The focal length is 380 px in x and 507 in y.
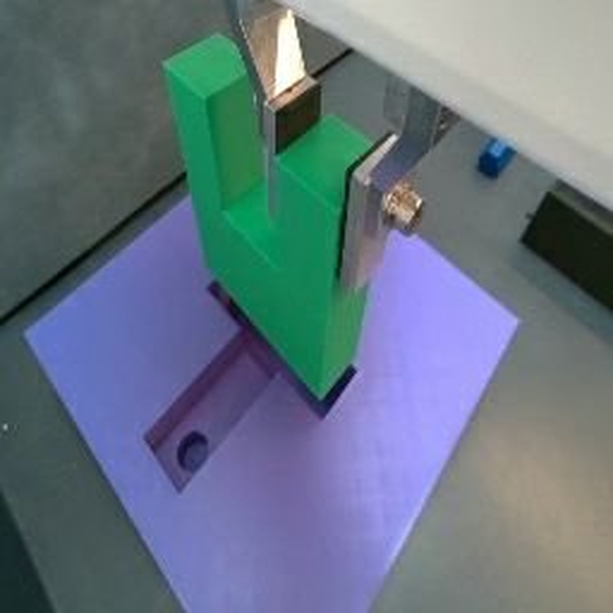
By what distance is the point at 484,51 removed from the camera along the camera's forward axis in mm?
63

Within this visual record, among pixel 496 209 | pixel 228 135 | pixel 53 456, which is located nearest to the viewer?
pixel 228 135

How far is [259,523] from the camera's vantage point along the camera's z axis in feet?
0.63

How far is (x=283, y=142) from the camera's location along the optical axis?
0.14 meters

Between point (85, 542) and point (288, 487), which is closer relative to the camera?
point (288, 487)

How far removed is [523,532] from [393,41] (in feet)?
0.86

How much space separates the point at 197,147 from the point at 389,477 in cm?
16.1

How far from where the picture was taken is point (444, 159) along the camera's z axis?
1.319 ft

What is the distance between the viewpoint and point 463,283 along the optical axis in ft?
0.86

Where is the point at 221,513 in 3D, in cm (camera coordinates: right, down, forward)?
(-4.1, 8.0, 19.5)

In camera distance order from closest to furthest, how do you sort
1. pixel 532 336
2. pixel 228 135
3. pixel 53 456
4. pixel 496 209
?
pixel 228 135
pixel 53 456
pixel 532 336
pixel 496 209

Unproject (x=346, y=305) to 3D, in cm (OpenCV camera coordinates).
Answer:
(2.0, -0.1, 16.2)

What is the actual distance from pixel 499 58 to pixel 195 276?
225mm

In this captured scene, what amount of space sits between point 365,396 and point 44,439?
0.740ft

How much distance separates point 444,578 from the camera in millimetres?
232

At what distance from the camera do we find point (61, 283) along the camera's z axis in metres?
0.32

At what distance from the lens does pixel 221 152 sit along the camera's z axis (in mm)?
168

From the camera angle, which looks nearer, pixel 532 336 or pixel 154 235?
pixel 154 235

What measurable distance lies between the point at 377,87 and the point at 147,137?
0.27m

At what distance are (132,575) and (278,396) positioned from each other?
0.405 ft

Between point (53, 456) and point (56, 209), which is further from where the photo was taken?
point (56, 209)

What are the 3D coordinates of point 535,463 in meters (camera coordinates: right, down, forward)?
(0.168, 0.082, 0.264)

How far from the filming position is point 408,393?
22.6 centimetres
